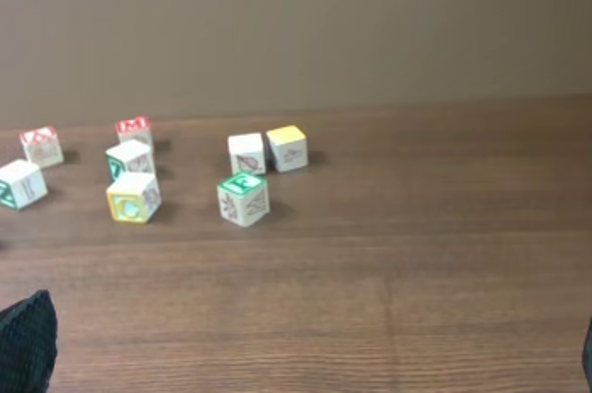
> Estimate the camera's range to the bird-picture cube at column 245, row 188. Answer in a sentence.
The camera sees the bird-picture cube at column 245, row 188 at a depth of 0.435 meters.
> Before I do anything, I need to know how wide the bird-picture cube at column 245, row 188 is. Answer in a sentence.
Side to side, the width of the bird-picture cube at column 245, row 188 is about 0.039 meters.
